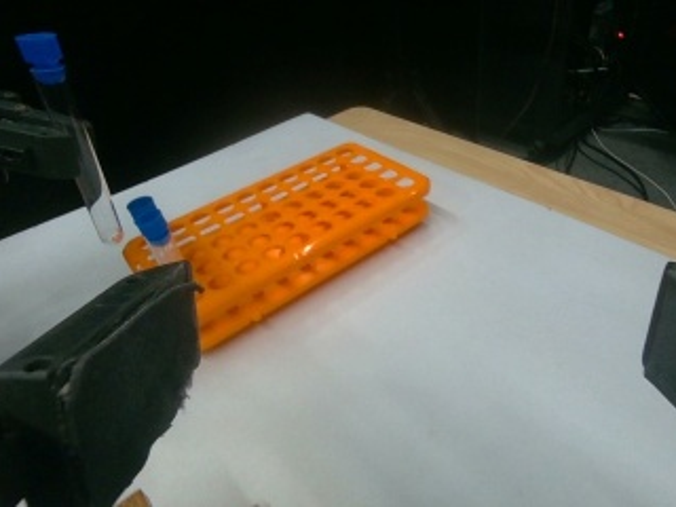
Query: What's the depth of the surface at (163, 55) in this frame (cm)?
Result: 103.3
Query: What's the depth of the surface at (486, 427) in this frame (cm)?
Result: 26.6
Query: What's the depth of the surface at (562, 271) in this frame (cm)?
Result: 35.4
